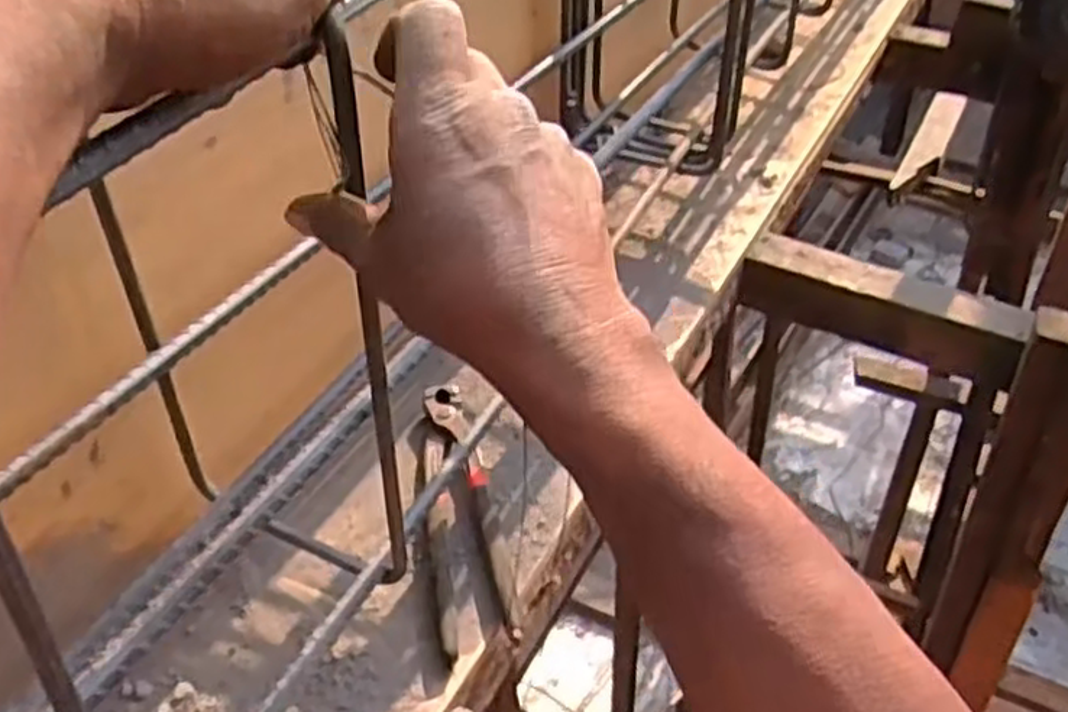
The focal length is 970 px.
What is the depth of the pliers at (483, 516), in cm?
65.4
